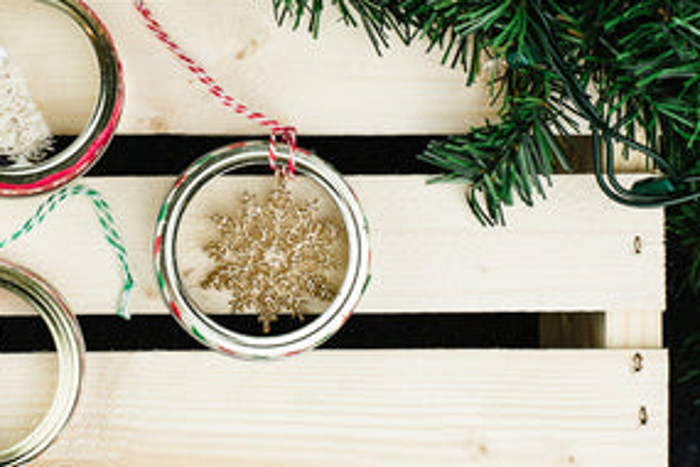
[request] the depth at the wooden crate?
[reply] ~515 mm
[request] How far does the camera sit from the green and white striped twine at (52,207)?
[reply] ~515 mm
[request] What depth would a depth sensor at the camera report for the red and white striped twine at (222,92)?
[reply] ~513 mm
